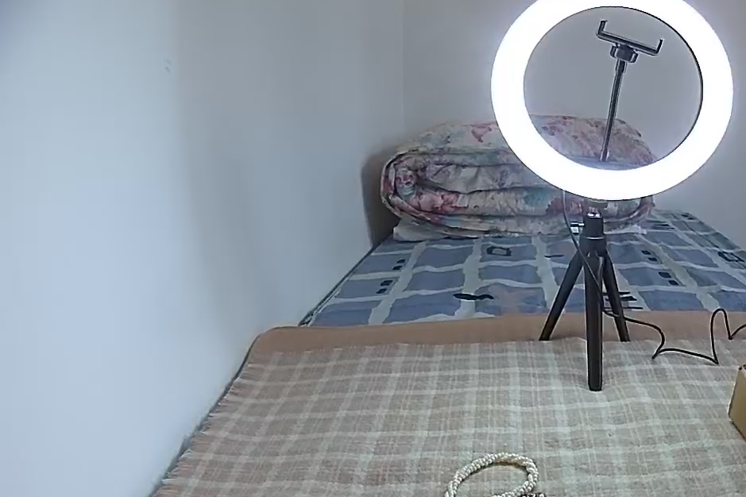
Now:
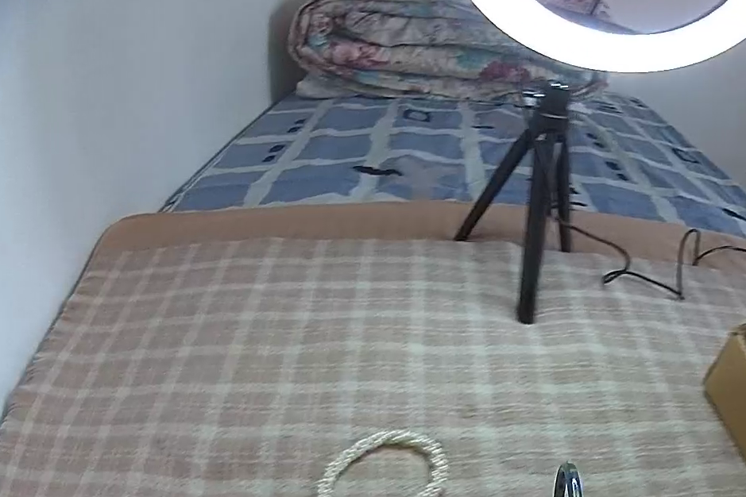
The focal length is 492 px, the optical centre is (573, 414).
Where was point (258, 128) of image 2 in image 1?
[366, 266]
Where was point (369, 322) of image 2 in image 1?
[479, 394]
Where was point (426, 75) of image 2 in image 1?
[501, 215]
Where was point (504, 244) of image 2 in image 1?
[575, 339]
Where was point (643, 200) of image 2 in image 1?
[689, 297]
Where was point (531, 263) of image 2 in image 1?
[594, 347]
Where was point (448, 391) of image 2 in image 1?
[538, 431]
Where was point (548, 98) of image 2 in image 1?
[587, 225]
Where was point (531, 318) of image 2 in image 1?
[598, 387]
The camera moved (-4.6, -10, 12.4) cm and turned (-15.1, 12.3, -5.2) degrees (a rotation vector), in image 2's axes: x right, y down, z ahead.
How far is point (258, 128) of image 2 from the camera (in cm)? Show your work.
In image 1: (366, 266)
Lens distortion: too large to triangulate
Estimated depth ≈ 65.8 cm
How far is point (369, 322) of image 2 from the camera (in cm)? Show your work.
In image 1: (479, 394)
Lens distortion: too large to triangulate
Estimated depth ≈ 35.8 cm
